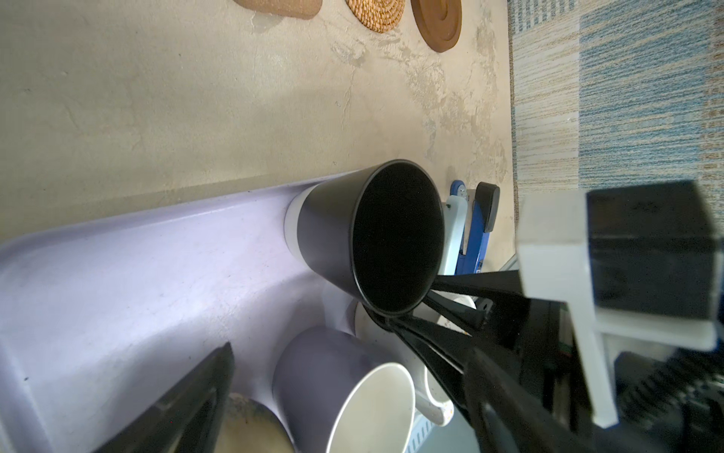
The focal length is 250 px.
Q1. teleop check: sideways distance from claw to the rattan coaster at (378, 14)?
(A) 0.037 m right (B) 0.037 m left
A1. A

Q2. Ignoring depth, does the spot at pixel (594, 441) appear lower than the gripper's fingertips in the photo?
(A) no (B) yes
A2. B

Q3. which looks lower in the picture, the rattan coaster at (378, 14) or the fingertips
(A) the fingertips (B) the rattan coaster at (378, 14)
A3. A

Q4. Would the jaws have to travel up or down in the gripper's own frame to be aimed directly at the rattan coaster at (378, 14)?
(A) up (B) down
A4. A

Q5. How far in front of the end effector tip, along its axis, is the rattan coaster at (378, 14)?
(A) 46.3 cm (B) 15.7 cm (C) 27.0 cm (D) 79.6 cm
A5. C

